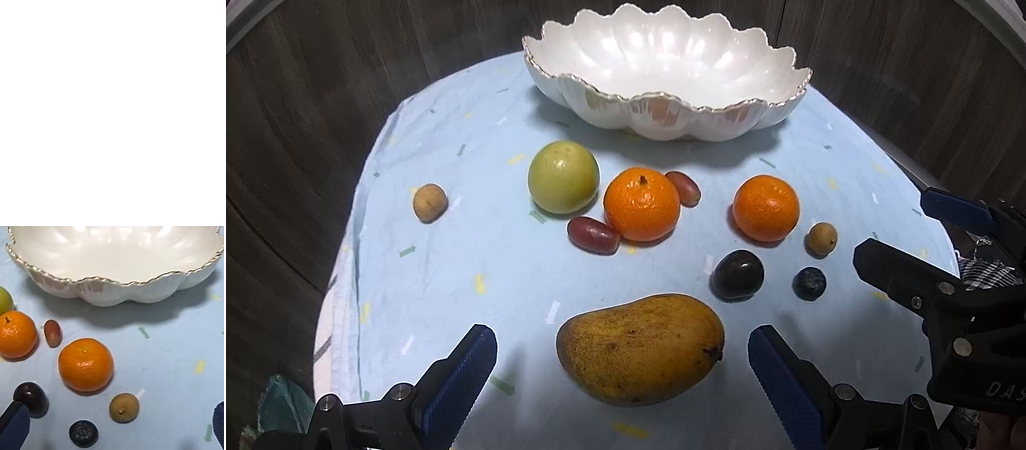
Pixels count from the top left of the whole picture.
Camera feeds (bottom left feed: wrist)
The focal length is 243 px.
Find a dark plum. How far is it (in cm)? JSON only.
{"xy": [31, 396], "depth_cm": 17.2}
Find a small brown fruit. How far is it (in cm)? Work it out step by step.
Position in the image: (124, 407)
Edges: (109, 408), (140, 408)
Size in pixels = 140 - 109 = 31 px
Actual size ≈ 2.3 cm
Distance = focal length × actual size / size in pixels = 243 × 2.3 / 31 = 18.0 cm
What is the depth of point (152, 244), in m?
0.355
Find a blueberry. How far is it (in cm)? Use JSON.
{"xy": [83, 433], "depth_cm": 16.4}
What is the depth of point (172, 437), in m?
0.171
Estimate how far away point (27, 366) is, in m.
0.215
